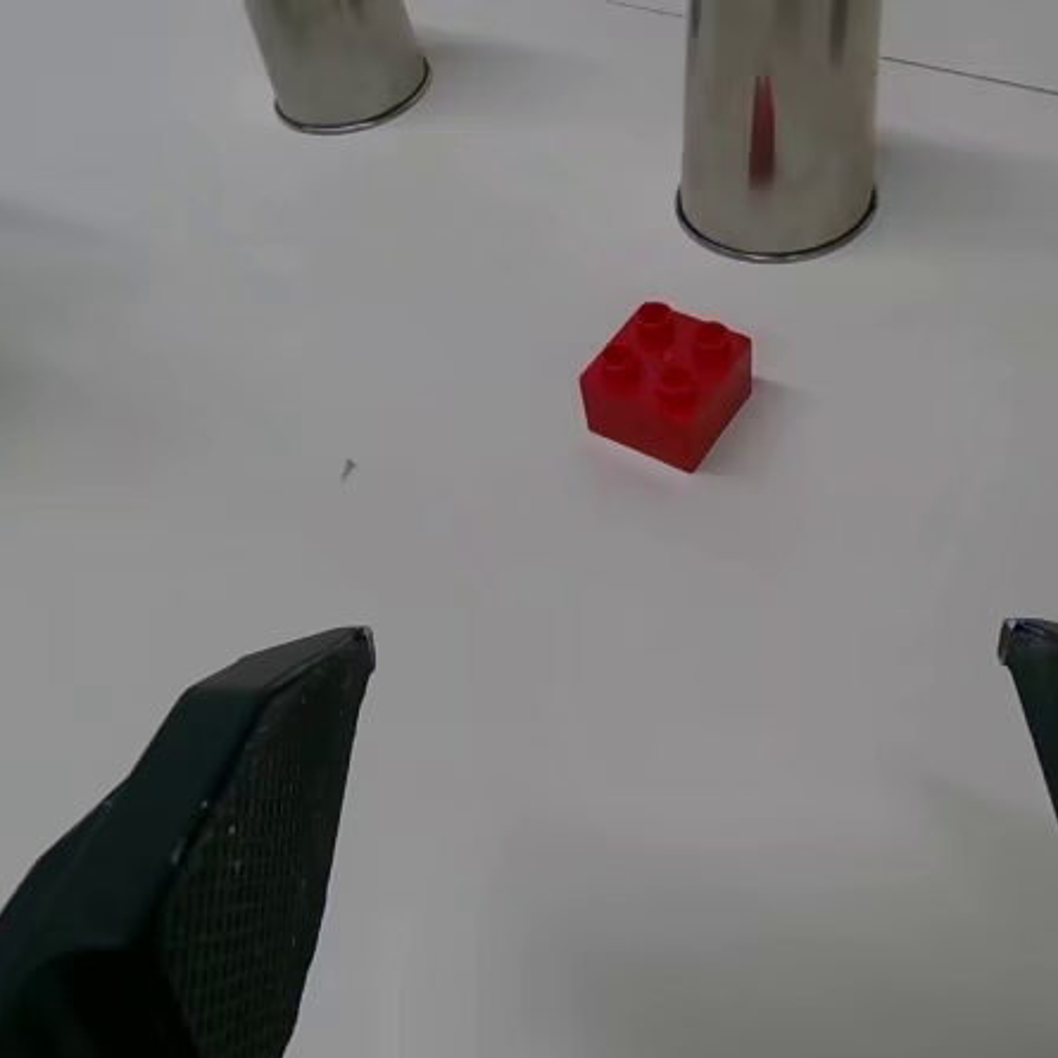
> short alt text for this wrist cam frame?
Toy brick and metal cylinders on a table
> How far should the jaws open to grab the block at (664, 386)?
About 4 centimetres
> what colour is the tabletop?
White or light grey
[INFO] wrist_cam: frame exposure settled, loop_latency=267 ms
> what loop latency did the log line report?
The log reported a loop latency of 267 ms.
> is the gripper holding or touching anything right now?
No, the jaws are open with nothing between them.
